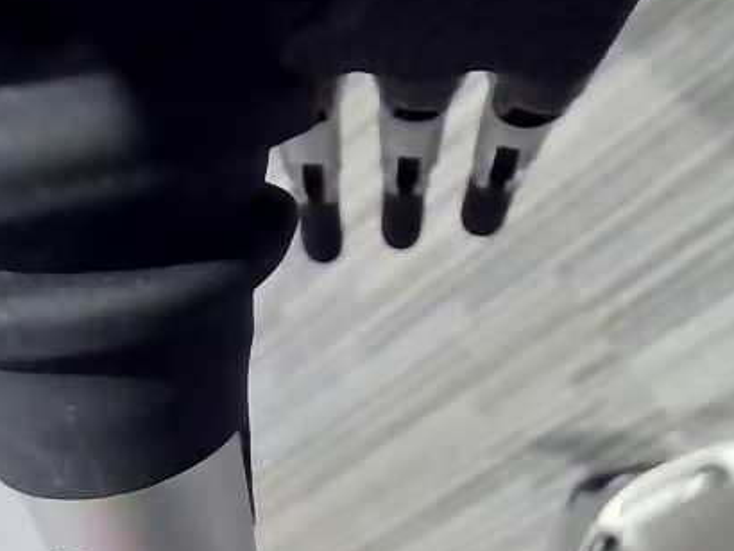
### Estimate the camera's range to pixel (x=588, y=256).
Approximately 553 mm

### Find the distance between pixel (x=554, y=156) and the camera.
Approximately 604 mm

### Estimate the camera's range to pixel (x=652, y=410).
Approximately 483 mm

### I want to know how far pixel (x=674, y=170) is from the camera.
Approximately 545 mm

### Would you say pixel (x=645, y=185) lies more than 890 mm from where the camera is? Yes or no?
No

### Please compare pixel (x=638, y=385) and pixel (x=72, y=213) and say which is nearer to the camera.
Pixel (x=72, y=213)

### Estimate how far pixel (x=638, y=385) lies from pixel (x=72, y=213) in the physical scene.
Approximately 541 mm

